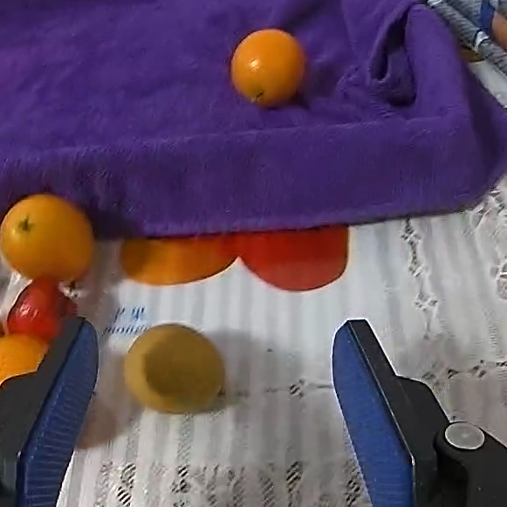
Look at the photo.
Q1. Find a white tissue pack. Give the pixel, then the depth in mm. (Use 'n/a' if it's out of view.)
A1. n/a

Q2. Give a pixel on a yellowish fruit, and its distance along the optical axis in mm. (Use 'n/a' if it's out of view.)
A2. [175, 368], 141 mm

Q3. Give a pixel on a purple towel, and its distance along the optical axis in mm. (Use 'n/a' if it's out of view.)
A3. [134, 63], 285 mm

